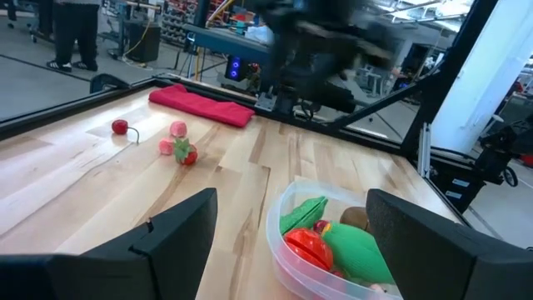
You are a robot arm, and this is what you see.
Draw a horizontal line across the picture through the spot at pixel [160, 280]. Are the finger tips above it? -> yes
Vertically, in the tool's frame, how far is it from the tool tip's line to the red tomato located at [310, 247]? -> down 120 mm
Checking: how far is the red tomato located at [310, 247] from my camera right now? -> 263 mm
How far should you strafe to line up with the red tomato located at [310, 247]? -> right 30 mm
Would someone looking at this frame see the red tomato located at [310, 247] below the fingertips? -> yes
